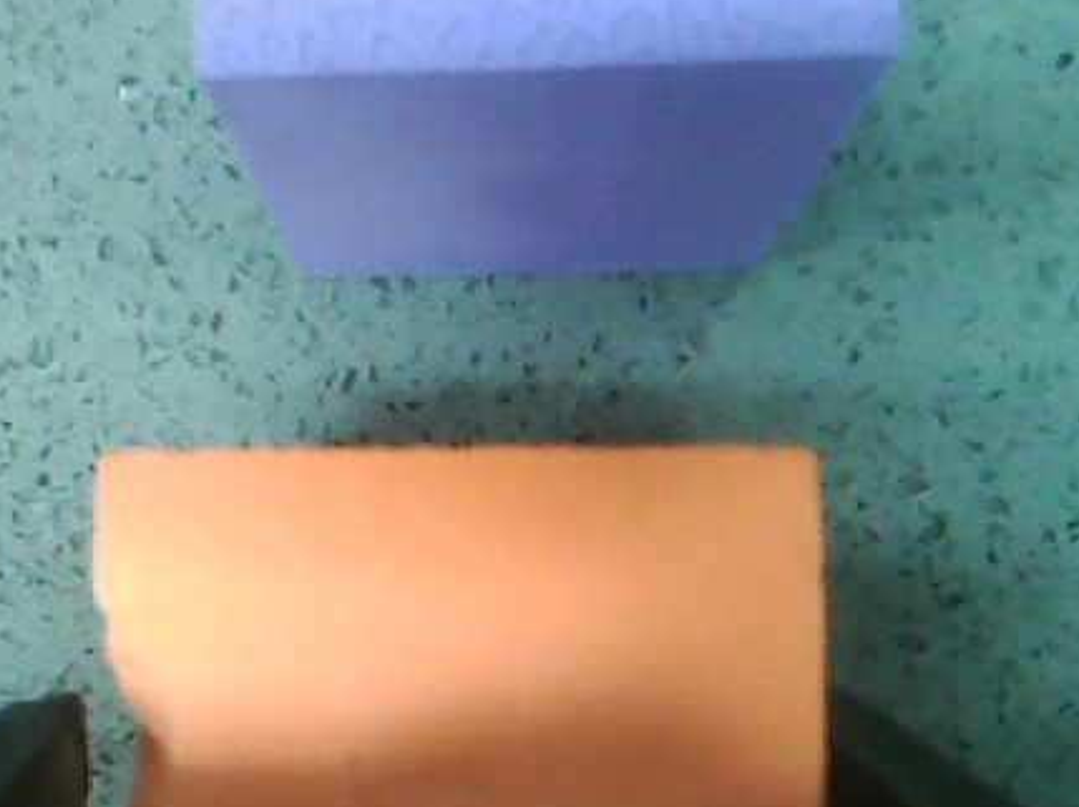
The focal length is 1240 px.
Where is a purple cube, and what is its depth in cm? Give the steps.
Location: (441, 104)
Endpoints: (217, 108), (861, 108)
Size in the image = 861 - 217 = 644 px
Actual size ~ 5.8 cm
Distance from the camera = focal length * actual size / size in the image = 1240 * 5.8 / 644 = 11.2 cm
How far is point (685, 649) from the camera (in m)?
0.10
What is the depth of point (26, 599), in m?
0.16
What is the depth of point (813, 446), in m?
0.16
